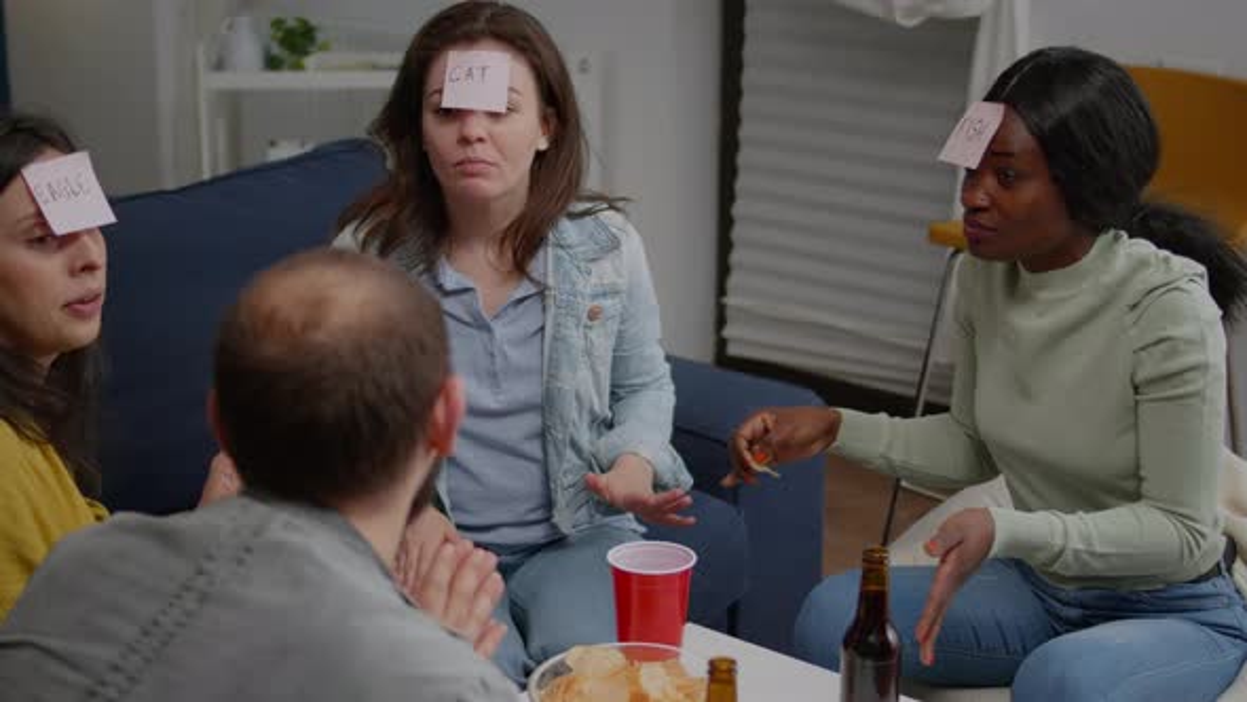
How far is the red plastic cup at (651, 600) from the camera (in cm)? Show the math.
Endpoints: (653, 540), (653, 644)
True span ~ 10.6 cm
Span in the image = 644 - 540 = 104 px
Focal length ~ 1670 px
Distance from the camera = focal length * true span / span in the image = 1670 * 10.6 / 104 = 170.2 cm
